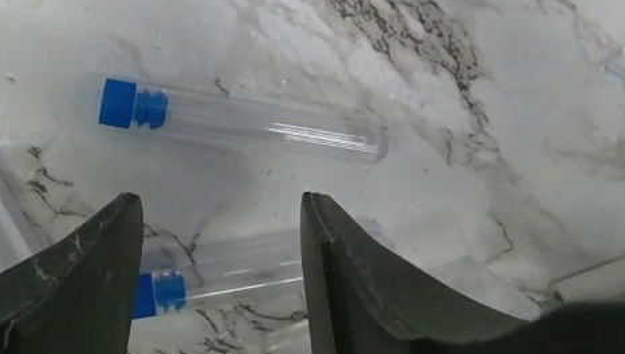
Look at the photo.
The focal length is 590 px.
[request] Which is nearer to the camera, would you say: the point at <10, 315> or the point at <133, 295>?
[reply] point at <10, 315>
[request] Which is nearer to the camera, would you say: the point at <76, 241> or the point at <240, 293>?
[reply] point at <76, 241>
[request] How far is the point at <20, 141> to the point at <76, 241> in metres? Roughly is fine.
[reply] 0.06
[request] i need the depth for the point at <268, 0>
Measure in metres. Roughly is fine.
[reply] 0.16
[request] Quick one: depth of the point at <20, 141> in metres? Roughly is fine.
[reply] 0.15
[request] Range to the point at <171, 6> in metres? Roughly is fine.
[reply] 0.16
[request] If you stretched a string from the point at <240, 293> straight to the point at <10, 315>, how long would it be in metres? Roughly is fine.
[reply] 0.12
